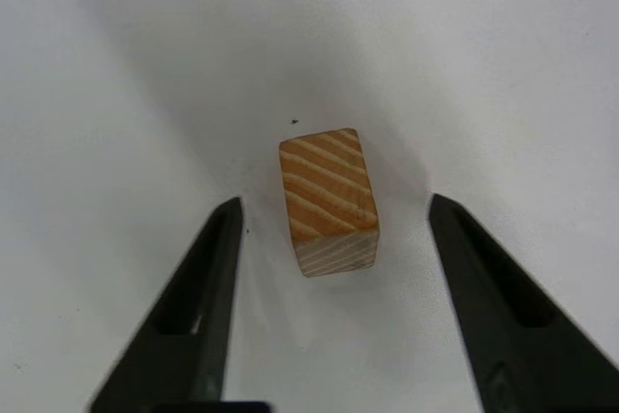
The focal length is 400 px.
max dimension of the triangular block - 5 centimetres
